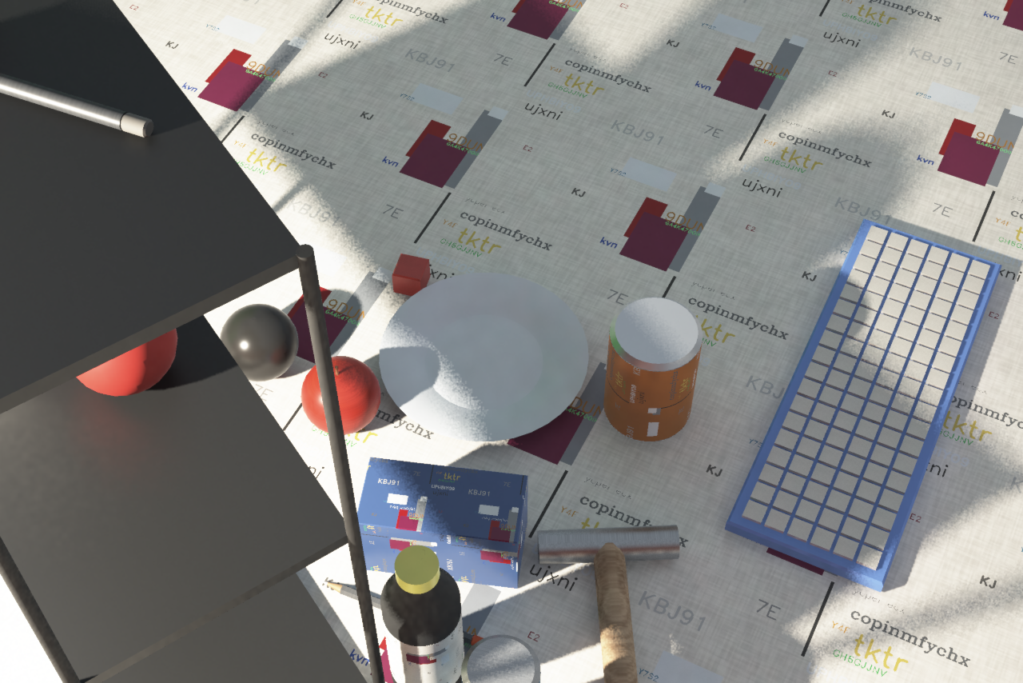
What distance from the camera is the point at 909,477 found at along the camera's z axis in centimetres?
122.6

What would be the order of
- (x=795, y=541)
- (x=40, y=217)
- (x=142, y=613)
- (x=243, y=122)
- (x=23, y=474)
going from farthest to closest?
(x=243, y=122) → (x=795, y=541) → (x=23, y=474) → (x=142, y=613) → (x=40, y=217)

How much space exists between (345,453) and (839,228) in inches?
28.26

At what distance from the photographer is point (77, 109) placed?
744mm

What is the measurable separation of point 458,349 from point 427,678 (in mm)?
329

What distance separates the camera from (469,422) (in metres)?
1.265

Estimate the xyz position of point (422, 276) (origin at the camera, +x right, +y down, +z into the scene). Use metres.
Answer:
(-0.079, -0.058, 1.342)

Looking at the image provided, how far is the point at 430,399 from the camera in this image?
1282mm

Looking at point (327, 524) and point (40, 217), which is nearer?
point (40, 217)

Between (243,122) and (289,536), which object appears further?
(243,122)

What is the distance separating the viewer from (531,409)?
1.273 metres

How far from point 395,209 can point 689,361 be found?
0.371 meters

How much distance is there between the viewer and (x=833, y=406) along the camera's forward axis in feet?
4.165

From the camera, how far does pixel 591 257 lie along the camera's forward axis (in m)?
1.387

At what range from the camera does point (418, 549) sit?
3.350 feet

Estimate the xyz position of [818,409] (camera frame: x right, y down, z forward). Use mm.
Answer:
(257, 57, 1265)

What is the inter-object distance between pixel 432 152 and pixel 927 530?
23.13 inches
